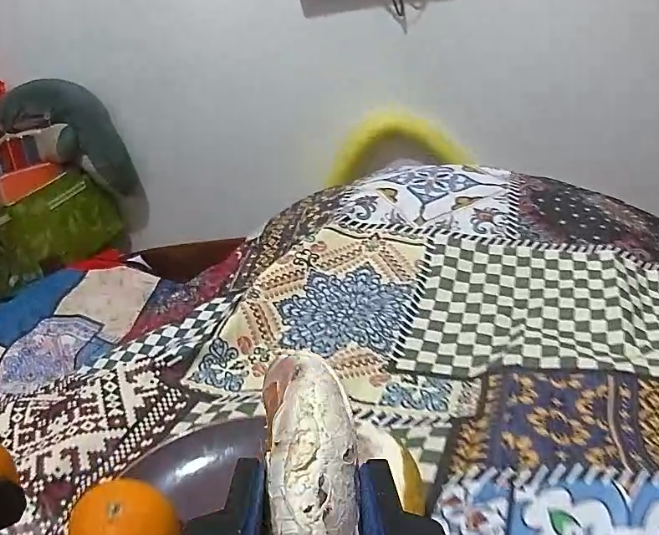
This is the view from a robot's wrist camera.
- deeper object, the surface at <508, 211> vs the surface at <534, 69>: the surface at <534, 69>
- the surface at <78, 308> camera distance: 97.0 centimetres
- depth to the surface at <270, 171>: 157.8 centimetres
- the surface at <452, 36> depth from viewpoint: 123.7 centimetres
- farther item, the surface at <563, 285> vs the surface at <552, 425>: the surface at <563, 285>
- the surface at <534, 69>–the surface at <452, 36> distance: 22.7 centimetres
